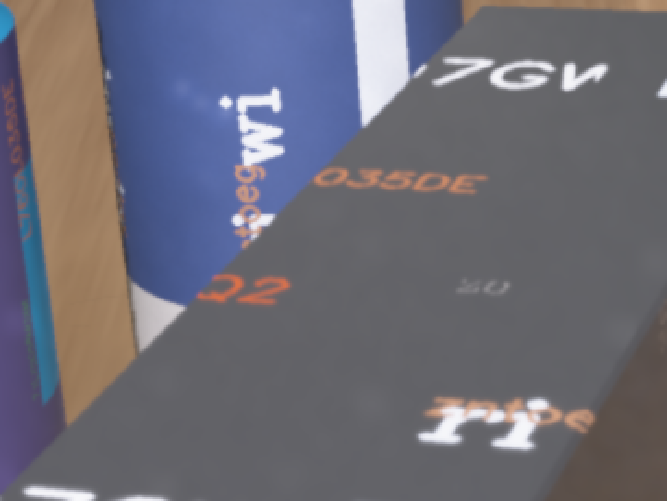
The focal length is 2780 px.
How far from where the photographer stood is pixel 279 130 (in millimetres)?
634

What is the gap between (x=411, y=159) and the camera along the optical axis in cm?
39.6

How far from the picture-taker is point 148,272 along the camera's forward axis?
0.67m

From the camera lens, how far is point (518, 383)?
323mm

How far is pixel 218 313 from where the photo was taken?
35.0 cm

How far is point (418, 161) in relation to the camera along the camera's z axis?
0.40m
